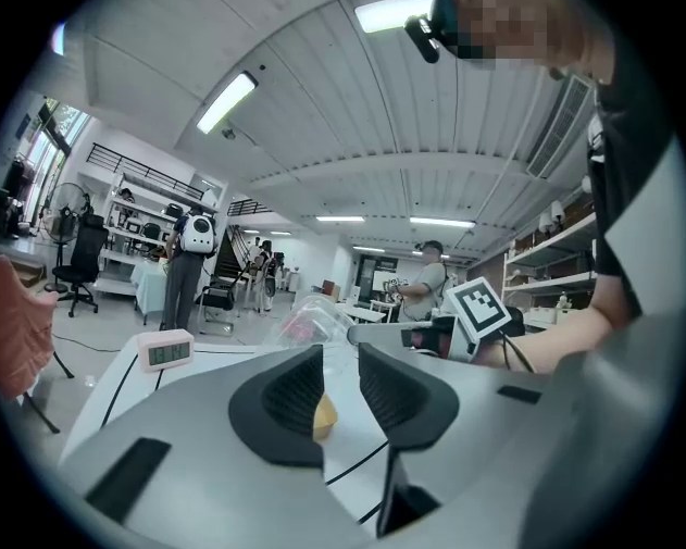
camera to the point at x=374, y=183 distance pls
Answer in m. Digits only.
2.624
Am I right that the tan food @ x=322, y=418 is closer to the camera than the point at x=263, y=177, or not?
yes
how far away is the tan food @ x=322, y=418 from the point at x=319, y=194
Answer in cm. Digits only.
376.9
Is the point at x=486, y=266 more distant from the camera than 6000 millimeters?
no
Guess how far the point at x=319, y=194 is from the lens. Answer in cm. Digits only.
337.7
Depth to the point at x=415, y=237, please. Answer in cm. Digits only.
452.9
